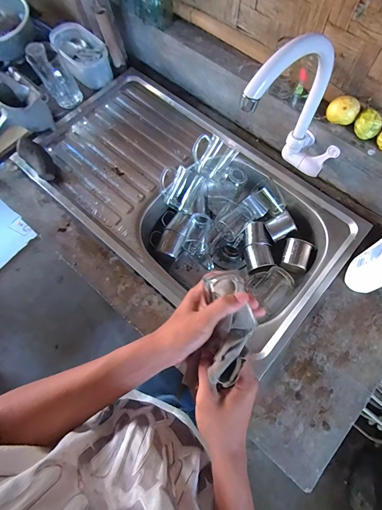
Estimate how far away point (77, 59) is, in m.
0.72
